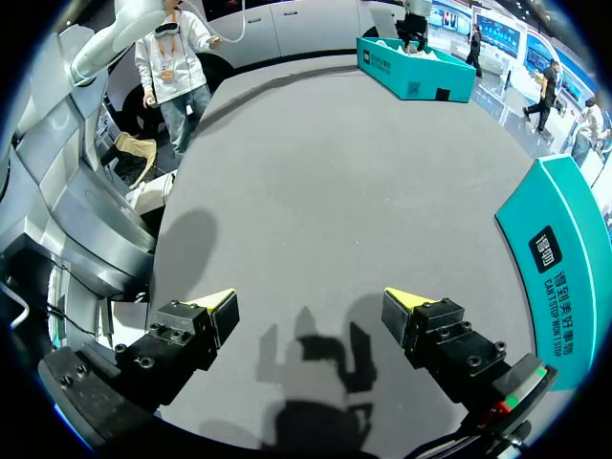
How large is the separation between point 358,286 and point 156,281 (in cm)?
32.9

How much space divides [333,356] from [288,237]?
0.17 meters

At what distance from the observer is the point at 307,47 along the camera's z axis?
182.3cm

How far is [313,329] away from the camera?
0.21 meters

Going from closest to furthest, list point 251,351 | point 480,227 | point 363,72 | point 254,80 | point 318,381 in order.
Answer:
1. point 318,381
2. point 251,351
3. point 480,227
4. point 363,72
5. point 254,80

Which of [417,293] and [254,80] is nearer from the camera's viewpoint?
[417,293]

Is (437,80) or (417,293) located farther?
(437,80)

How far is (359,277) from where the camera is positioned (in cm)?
23.8

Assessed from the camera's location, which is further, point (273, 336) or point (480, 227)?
point (480, 227)

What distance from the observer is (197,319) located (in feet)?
0.22

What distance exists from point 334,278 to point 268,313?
9.3cm

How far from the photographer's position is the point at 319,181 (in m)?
0.33

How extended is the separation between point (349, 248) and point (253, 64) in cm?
269.6

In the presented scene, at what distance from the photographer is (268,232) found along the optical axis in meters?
0.29

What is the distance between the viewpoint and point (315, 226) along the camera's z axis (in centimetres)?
28.5

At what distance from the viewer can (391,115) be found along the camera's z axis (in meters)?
0.41

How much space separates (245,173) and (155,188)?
72.9 centimetres

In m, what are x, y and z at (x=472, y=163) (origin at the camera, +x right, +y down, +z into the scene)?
(0.345, -0.121, 0.307)

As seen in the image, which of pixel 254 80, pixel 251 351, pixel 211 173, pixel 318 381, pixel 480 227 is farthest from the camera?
pixel 254 80

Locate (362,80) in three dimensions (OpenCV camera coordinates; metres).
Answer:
(0.187, -0.476, 0.551)

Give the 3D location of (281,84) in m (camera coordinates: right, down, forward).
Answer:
(-0.094, -0.489, 0.605)

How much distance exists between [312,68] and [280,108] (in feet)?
1.31

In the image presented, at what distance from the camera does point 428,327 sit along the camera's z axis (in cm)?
6.2
